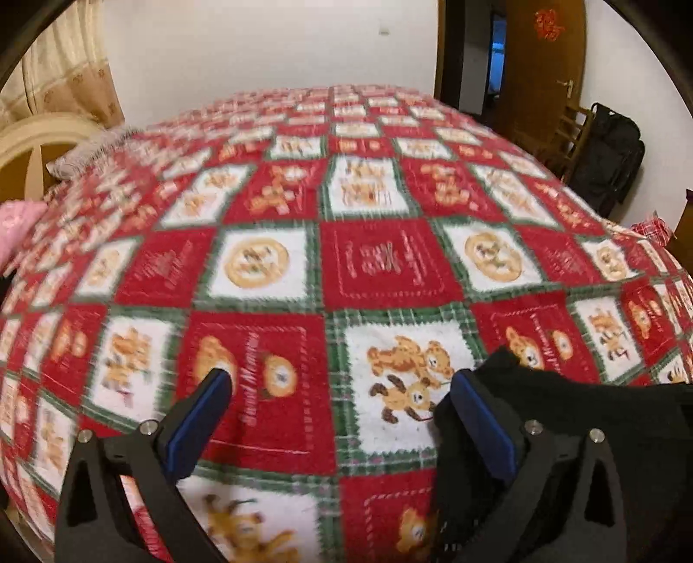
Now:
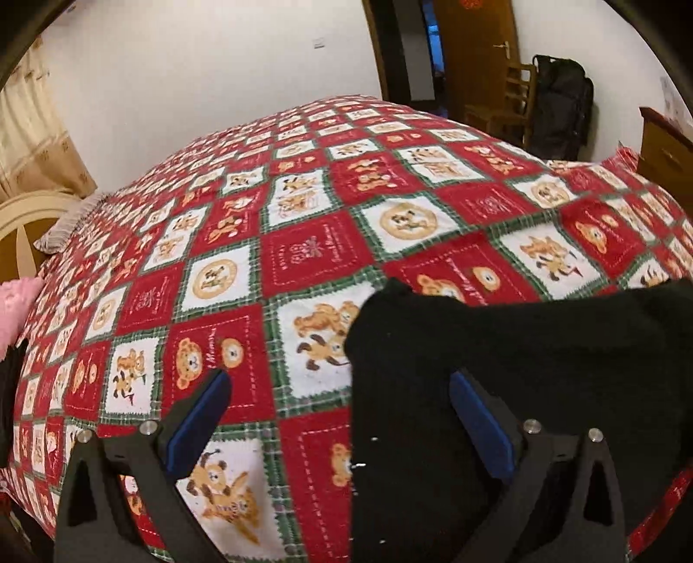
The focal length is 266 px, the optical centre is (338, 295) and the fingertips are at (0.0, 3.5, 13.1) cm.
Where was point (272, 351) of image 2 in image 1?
[337, 387]
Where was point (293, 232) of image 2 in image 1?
[362, 230]
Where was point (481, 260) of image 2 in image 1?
[560, 324]
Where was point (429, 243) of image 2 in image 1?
[517, 291]
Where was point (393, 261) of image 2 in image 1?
[481, 303]
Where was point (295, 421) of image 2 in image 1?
[362, 481]
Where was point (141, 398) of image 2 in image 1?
[141, 402]
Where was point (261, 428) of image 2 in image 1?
[316, 483]
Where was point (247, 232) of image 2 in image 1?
[303, 213]
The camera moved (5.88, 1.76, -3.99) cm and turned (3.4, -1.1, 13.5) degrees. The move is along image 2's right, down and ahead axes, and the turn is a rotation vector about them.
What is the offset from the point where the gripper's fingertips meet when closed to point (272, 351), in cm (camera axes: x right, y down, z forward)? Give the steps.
Same point in image 1: (337, 387)
Lens distortion: small
Without the rotation = (337, 387) rotated by (-3.4, 1.1, -13.5) degrees = (366, 402)
Disparity in x = 366 - 272 = 94 px
Pixels from centre = 366 - 338 = 28 px
Depth = (focal length × move right - pixels from centre × move ahead) / disparity = (266 × 5.88 - 28 × (-3.99)) / 94 = (1564.08 - (-111.72)) / 94 = 1675.8 / 94 = 17.8 cm
Right of the camera ≈ -4.6 cm
Down from the camera ≈ 3.9 cm
Offset = (right, down, depth) - fingertips = (-4.6, 3.9, 17.8) - (0.0, 3.5, 13.1) = (-4.6, 0.4, 4.7) cm
Would the fingertips close on that exact spot? no
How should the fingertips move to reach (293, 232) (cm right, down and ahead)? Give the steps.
Same point in image 1: (362, 230)
Lens distortion: small
Without the rotation = (362, 230) rotated by (-3.4, 1.1, -13.5) degrees = (353, 242)
Disparity in x = 353 - 293 = 60 px
Pixels from centre = 353 - 338 = 15 px
Depth = (focal length × move right - pixels from centre × move ahead) / disparity = (266 × 5.88 - 15 × (-3.99)) / 60 = (1564.08 - (-59.85)) / 60 = 1623.93 / 60 = 27.1 cm
Right of the camera ≈ -4.7 cm
Down from the camera ≈ -6.6 cm
Offset = (right, down, depth) - fingertips = (-4.7, -6.6, 27.1) - (0.0, 3.5, 13.1) = (-4.7, -10.1, 14.0) cm
Would the fingertips close on that exact spot? no
